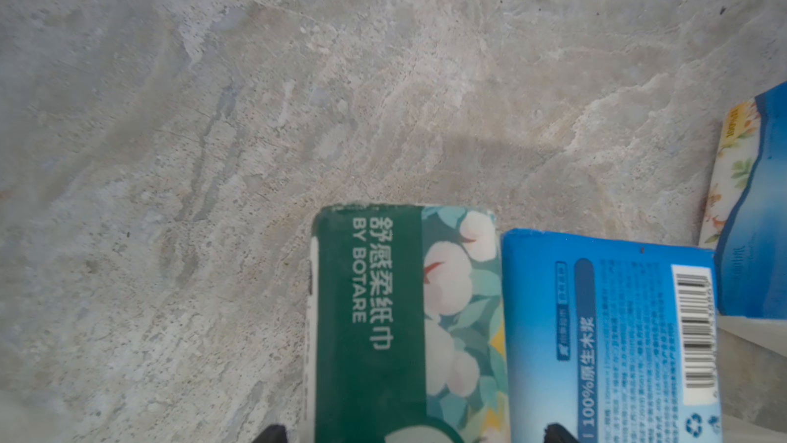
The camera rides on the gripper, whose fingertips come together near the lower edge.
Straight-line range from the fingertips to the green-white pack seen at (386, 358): 0.028 m.
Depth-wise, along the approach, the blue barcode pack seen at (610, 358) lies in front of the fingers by 0.023 m.
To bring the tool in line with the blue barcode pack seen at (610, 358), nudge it right.
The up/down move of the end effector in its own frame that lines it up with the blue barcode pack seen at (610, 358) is 0.005 m up.
